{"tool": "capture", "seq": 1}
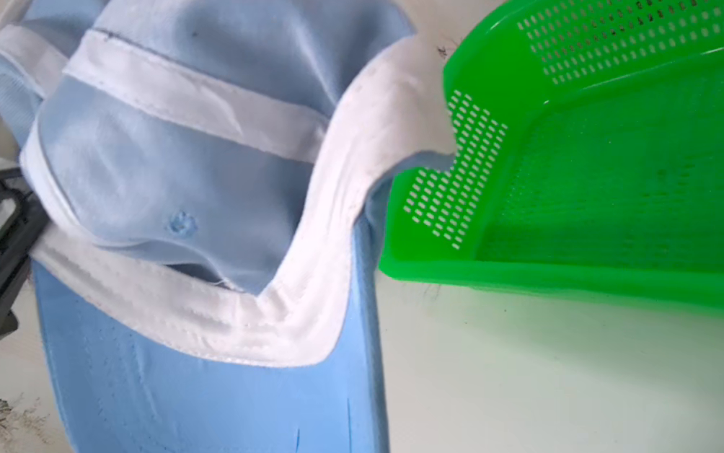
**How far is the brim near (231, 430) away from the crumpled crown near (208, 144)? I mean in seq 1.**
10.9 centimeters

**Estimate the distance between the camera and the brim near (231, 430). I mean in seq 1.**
18.6 centimeters

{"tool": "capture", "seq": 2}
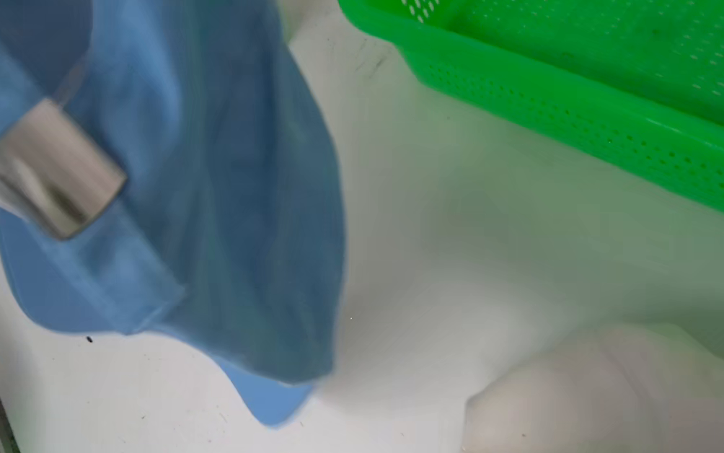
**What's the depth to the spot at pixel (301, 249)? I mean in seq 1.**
14.7 centimeters

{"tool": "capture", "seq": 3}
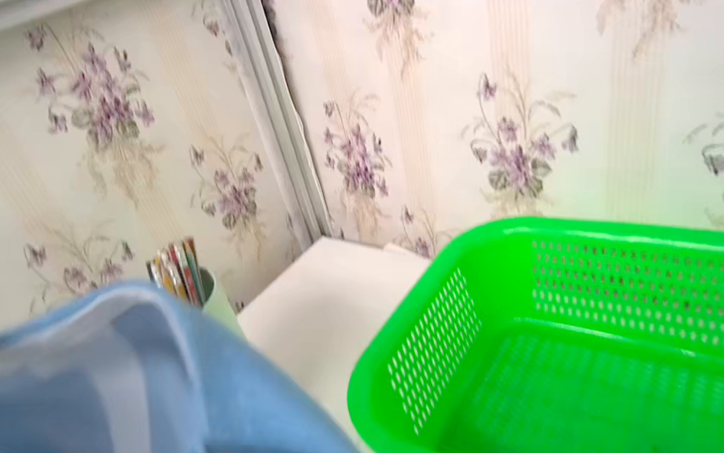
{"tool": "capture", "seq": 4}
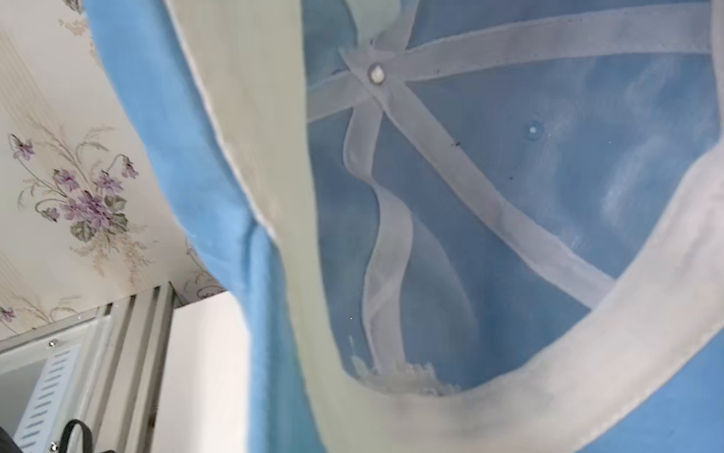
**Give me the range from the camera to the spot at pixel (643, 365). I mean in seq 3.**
41.9 centimeters

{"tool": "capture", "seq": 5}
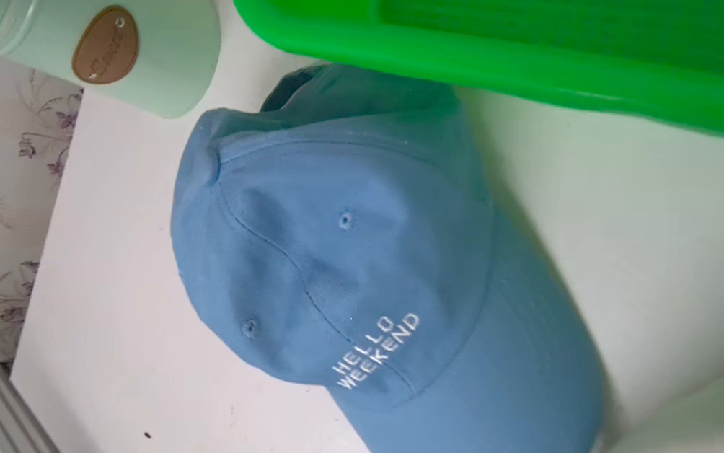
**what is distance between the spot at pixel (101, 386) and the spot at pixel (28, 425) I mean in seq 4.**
7.1 centimeters

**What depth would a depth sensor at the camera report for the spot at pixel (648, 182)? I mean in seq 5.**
24.4 centimeters

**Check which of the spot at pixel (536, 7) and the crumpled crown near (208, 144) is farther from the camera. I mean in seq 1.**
The spot at pixel (536, 7)

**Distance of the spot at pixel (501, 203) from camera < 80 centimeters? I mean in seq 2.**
Yes

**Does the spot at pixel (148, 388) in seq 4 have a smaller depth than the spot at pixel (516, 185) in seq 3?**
Yes

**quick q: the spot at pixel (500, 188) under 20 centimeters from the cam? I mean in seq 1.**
No

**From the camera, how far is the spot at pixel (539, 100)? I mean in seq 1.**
50.8 centimeters

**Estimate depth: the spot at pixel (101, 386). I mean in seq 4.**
44.1 centimeters

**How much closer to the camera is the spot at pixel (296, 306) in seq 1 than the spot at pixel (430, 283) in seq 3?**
27.3 centimeters

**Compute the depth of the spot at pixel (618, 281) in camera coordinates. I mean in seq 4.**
21.0 centimeters

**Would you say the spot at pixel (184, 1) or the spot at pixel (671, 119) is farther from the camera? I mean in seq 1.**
The spot at pixel (671, 119)

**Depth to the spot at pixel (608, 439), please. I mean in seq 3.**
37.1 centimeters

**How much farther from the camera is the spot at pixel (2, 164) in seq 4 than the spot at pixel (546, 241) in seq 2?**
13.2 centimeters

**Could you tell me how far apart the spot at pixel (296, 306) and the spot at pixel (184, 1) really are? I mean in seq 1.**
9.0 centimeters

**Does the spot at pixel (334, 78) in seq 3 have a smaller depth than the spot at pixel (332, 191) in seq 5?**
No

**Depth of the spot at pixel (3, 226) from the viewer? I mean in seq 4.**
48.3 centimeters

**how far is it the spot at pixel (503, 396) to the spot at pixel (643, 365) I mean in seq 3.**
11.7 centimeters

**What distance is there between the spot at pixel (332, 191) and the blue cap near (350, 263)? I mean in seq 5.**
3.0 centimeters

